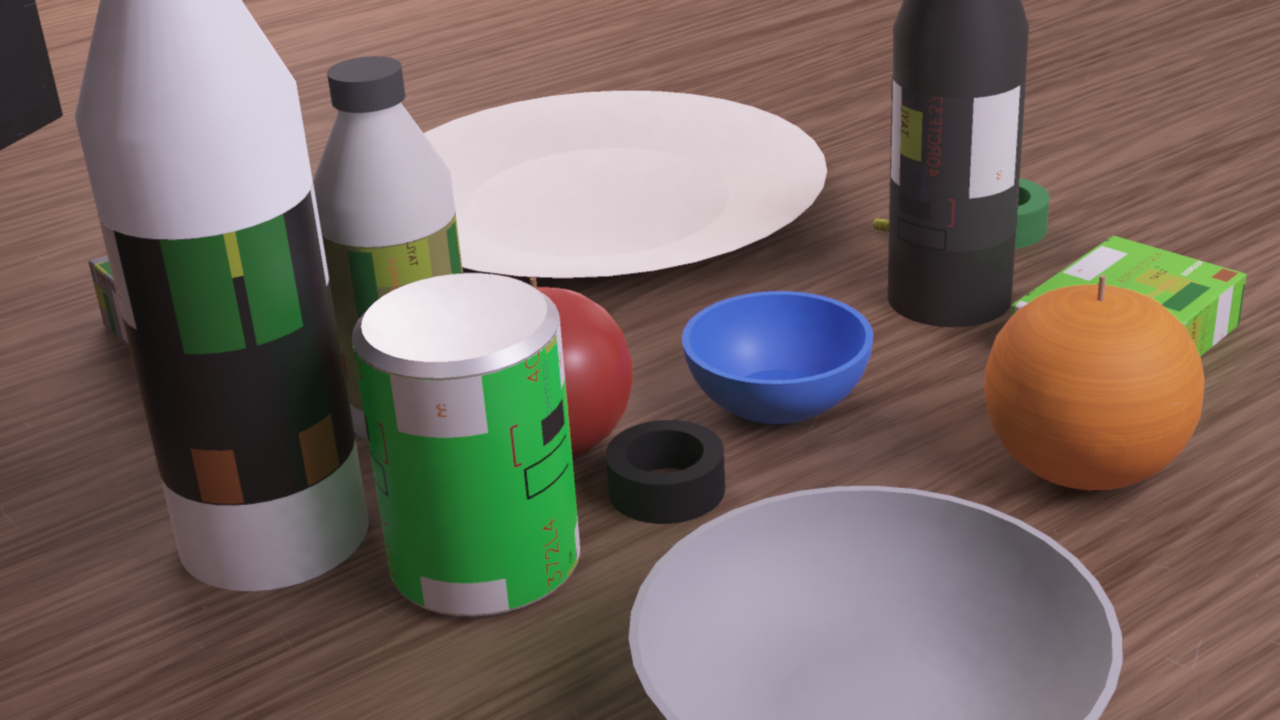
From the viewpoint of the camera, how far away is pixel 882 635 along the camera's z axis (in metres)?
0.588

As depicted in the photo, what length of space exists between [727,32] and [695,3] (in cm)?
7.3

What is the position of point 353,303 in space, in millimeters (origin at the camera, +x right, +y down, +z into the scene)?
(-120, -24, 692)

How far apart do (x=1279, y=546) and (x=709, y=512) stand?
218mm

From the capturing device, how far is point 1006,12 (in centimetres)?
72.1

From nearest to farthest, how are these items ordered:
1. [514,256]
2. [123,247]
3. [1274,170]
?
[123,247] < [514,256] < [1274,170]

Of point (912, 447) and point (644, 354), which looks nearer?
point (912, 447)

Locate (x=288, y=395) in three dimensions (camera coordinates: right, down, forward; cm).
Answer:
(-12.8, 1.3, 60.4)

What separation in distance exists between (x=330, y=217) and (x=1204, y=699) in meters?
0.379

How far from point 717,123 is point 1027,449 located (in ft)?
1.322

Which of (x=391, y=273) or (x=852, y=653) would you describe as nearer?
(x=852, y=653)

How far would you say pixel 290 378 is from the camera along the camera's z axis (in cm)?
60.3

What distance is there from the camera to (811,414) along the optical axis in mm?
705

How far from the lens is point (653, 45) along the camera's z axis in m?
1.161

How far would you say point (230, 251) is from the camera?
56.9 centimetres

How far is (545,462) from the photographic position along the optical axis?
59.4 centimetres

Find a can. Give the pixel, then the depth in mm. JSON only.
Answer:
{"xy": [469, 442], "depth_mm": 573}

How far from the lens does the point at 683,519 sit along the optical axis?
0.661 m
